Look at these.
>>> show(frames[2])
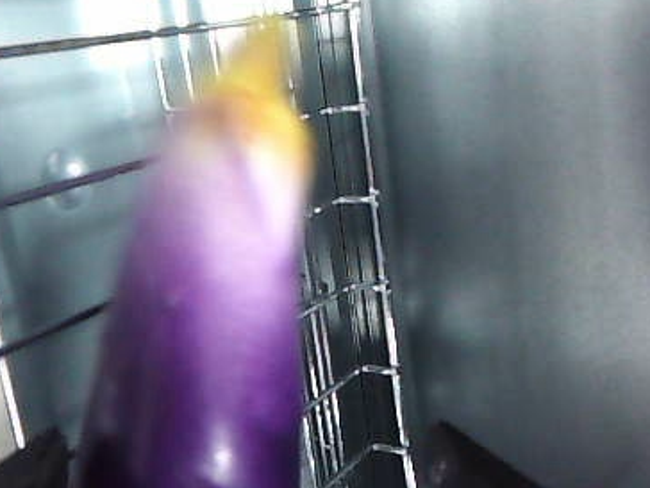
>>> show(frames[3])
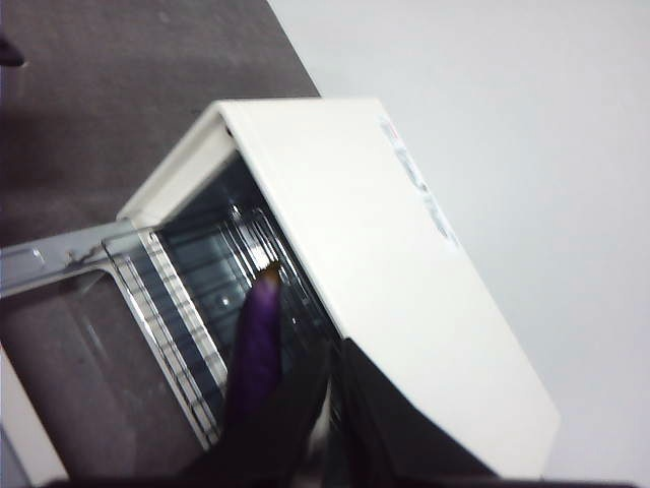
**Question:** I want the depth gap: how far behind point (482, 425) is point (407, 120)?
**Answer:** 0.360 meters

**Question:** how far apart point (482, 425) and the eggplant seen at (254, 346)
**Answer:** 0.179 meters

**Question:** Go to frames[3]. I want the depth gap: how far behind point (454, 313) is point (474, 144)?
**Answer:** 0.270 meters

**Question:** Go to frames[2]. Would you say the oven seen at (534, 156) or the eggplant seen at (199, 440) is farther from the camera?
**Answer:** the oven

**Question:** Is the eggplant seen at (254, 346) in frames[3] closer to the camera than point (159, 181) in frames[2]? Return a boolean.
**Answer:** false

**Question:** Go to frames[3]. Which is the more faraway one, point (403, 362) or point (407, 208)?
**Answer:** point (407, 208)

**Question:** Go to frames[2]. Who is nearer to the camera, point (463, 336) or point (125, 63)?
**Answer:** point (125, 63)

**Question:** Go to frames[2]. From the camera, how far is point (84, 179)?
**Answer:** 0.209 meters

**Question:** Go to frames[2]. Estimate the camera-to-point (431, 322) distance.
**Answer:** 0.288 meters

